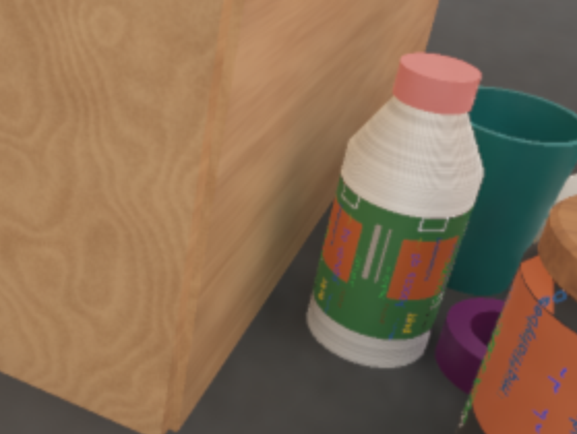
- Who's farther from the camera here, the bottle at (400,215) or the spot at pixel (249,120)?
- The bottle at (400,215) is farther.
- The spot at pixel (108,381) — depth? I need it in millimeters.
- Looks like 300mm.
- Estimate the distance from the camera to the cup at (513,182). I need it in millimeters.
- About 393mm.
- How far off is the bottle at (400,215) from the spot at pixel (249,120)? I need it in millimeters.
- Looks like 86mm.
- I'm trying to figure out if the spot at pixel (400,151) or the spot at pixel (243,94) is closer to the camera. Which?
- The spot at pixel (243,94) is nearer the lens.
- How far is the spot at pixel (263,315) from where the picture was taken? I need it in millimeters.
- It's about 384mm away.
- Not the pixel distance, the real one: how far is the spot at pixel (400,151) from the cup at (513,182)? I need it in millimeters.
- It's about 89mm.
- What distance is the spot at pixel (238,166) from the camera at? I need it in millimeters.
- The spot at pixel (238,166) sits about 278mm away.
